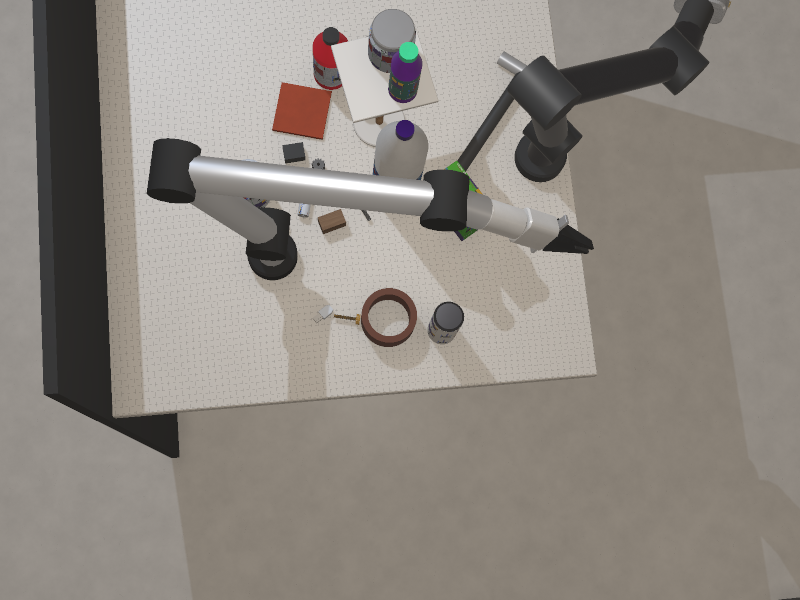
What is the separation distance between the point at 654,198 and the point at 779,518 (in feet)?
2.965

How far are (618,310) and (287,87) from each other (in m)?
1.247

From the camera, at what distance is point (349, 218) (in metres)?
2.066

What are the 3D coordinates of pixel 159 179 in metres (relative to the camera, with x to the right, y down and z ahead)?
(-0.337, -0.169, 1.559)

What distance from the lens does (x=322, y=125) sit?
2.092 metres

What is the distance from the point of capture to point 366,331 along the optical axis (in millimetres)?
1981

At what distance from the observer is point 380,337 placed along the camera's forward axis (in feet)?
6.474

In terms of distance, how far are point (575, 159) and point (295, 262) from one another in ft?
4.161

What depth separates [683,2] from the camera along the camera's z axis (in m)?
1.846

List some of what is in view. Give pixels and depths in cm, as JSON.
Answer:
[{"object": "jar", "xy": [389, 37], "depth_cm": 179.4}]

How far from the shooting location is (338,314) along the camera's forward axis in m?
2.026

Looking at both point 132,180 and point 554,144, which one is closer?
point 554,144

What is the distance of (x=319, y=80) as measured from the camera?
209.3 centimetres

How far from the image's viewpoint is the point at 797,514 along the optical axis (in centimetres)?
287.7

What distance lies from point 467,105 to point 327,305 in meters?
0.475

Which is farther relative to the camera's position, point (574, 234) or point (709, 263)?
point (709, 263)

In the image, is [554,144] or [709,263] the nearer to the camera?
[554,144]

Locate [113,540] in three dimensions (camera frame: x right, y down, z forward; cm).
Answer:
(-71.2, 59.8, 276.3)
